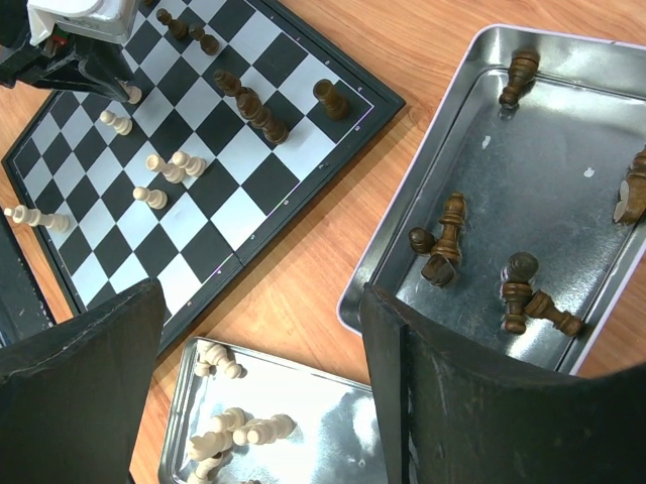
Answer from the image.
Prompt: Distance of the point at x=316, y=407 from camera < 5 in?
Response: No.

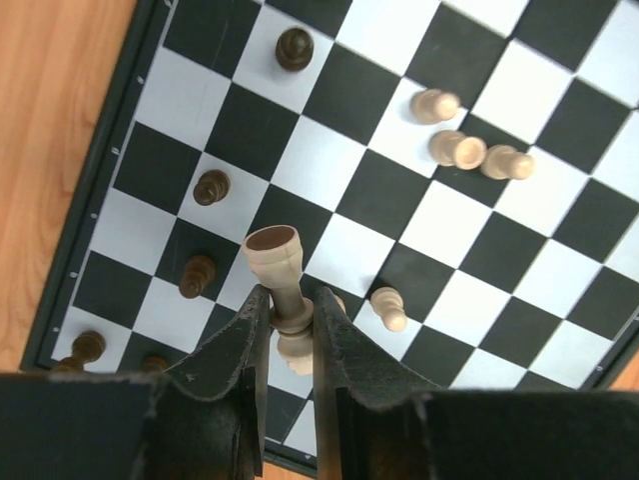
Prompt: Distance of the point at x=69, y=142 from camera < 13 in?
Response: Yes.

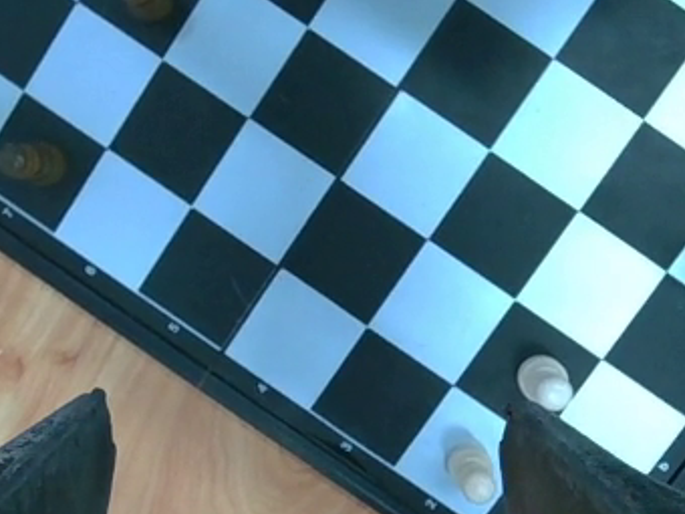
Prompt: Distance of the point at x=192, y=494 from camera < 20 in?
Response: Yes.

